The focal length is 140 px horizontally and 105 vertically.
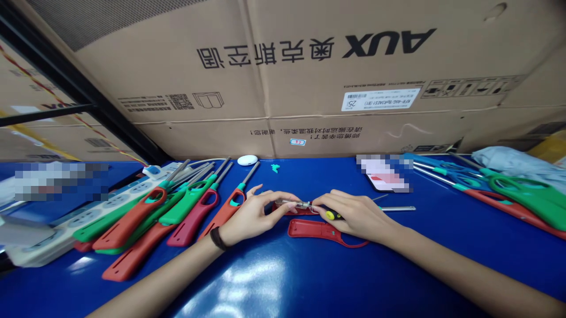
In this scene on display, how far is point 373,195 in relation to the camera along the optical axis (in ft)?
1.00

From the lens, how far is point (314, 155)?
44.6cm

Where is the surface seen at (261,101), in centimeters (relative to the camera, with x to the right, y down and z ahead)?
(-5.9, -16.9, 31.5)

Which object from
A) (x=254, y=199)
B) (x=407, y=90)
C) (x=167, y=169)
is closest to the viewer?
(x=254, y=199)

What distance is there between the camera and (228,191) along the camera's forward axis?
0.35m

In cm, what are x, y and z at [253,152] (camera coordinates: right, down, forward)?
(-11.1, -2.8, 45.2)

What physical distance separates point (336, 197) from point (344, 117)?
244 mm

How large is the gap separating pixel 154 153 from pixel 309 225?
0.53 m

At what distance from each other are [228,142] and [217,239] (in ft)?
1.06

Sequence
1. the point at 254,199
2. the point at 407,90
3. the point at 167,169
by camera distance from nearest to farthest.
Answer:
the point at 254,199 → the point at 407,90 → the point at 167,169

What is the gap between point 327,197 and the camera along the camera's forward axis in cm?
22.8

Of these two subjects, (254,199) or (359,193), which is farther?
(359,193)

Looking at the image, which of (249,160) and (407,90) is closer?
(407,90)

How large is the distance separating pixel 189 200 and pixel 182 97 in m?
0.29

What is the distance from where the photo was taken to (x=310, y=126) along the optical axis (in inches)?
14.17

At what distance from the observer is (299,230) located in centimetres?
24.1

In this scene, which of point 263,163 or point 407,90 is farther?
point 263,163

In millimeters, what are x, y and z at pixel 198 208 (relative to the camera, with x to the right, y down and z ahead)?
(-178, 130, 283)

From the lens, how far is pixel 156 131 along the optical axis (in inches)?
15.67

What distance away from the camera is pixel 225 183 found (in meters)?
0.37

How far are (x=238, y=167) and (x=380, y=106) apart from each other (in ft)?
1.35

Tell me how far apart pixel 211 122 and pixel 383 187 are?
462 mm

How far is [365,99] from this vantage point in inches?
11.74
